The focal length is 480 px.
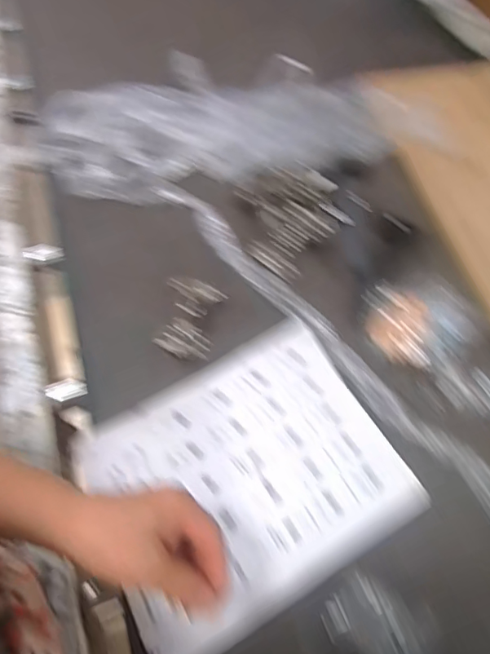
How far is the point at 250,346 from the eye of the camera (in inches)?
22.56

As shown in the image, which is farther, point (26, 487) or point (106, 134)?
point (106, 134)

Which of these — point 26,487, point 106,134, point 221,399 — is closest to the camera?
point 26,487

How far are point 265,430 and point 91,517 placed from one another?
23.6 centimetres

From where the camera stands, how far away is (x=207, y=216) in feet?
2.118

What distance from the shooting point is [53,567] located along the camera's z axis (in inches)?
19.08

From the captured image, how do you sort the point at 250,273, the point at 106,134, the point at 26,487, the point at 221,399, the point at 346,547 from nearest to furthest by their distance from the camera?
the point at 26,487 < the point at 346,547 < the point at 221,399 < the point at 250,273 < the point at 106,134

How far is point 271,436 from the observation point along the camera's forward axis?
1.790 feet

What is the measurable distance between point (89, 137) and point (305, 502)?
58.9 centimetres

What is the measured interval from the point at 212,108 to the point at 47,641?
0.643 m

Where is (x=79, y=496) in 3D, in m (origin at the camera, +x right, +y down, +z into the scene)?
(-0.118, 0.115, 0.356)

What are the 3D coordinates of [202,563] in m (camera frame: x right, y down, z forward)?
(-0.031, 0.160, 0.366)

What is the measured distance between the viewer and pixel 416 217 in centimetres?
70.6

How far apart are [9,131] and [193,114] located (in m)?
0.325

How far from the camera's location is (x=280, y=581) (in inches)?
19.00

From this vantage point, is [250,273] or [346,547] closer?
[346,547]

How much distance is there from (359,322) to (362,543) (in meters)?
0.234

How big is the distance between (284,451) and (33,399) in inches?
11.24

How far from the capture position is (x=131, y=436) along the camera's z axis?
0.522 meters

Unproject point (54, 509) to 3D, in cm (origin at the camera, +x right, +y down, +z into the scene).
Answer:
(-13.0, 11.9, 34.4)

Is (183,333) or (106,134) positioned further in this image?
(106,134)

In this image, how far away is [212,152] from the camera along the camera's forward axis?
2.245 feet

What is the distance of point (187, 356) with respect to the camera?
565 millimetres
